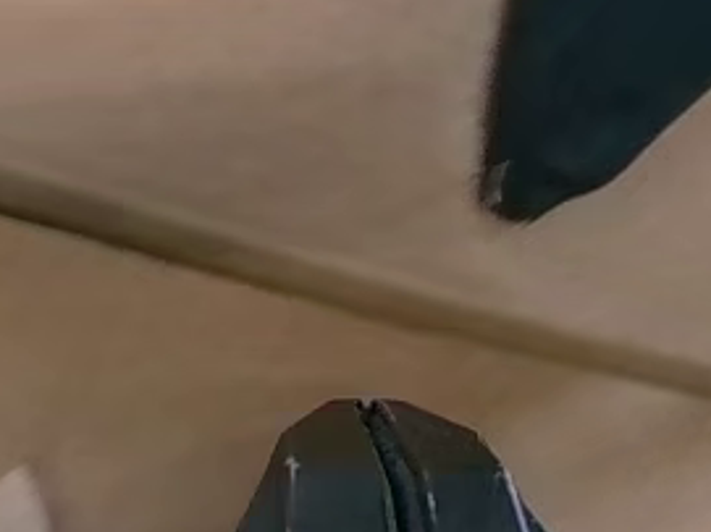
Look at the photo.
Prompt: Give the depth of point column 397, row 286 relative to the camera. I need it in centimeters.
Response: roughly 12 cm

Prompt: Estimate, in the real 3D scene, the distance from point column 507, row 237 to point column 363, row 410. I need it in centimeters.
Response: roughly 4 cm

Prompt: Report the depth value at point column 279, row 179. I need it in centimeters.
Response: roughly 12 cm

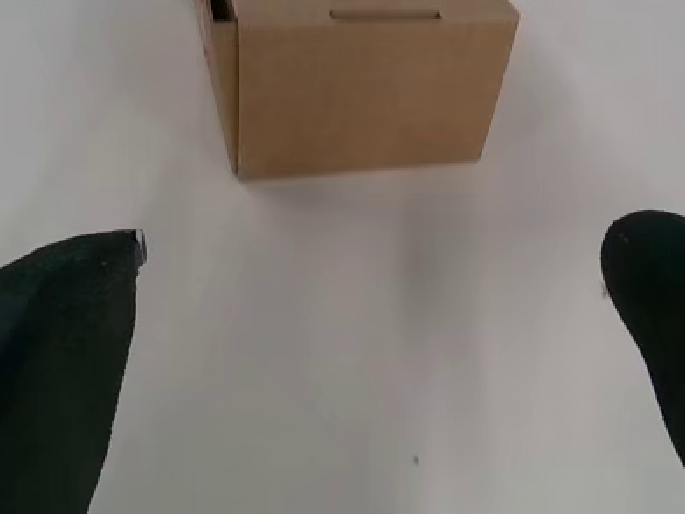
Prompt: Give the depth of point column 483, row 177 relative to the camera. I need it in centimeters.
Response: roughly 26 cm

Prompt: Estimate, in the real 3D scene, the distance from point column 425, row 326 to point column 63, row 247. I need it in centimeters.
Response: roughly 14 cm

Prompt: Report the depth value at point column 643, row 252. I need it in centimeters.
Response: roughly 9 cm

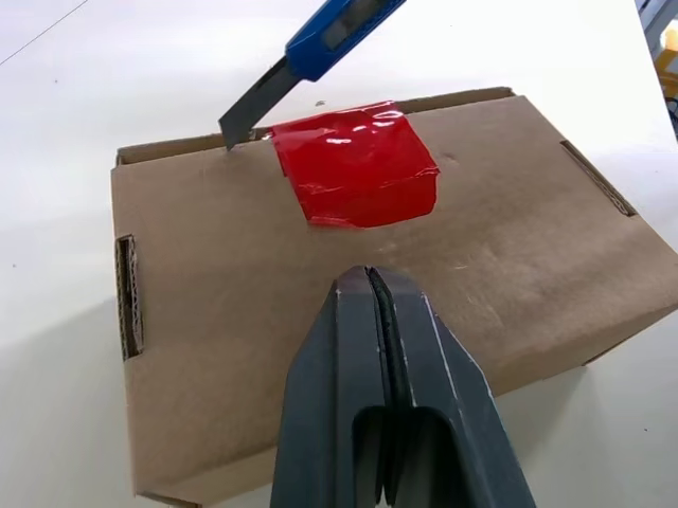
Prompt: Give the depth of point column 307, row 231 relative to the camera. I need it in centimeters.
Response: roughly 12 cm

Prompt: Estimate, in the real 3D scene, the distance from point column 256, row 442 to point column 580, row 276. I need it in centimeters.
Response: roughly 9 cm

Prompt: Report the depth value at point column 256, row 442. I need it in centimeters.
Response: roughly 8 cm

